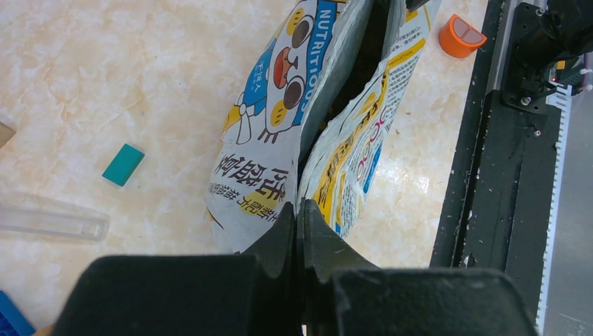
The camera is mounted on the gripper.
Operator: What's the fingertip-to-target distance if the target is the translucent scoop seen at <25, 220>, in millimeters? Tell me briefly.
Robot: The translucent scoop seen at <25, 220> lies roughly 404 mm from the fingertips.
